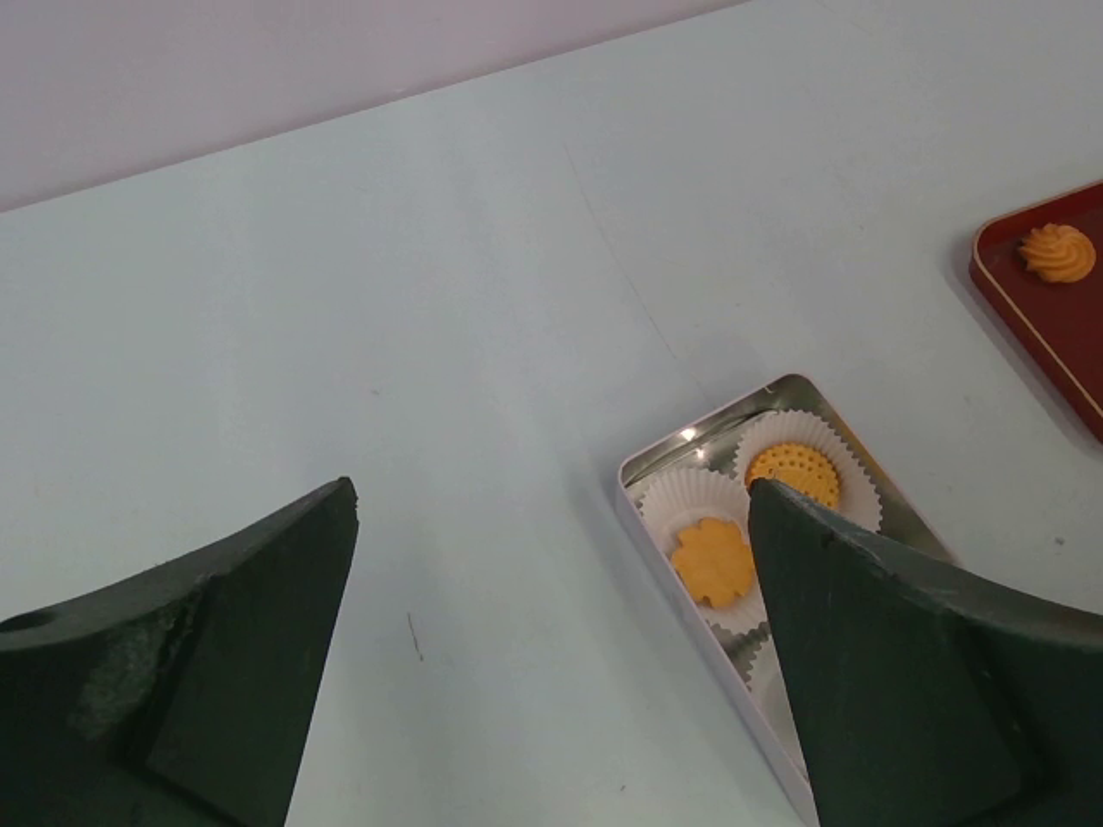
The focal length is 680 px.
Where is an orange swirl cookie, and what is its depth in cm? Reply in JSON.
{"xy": [1057, 252], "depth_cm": 40.2}
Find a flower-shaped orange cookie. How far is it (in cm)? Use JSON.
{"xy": [714, 562], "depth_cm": 33.7}
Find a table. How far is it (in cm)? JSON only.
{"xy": [433, 257], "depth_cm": 44.0}
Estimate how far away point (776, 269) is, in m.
0.42
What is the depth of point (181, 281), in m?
0.44
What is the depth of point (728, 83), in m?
0.49
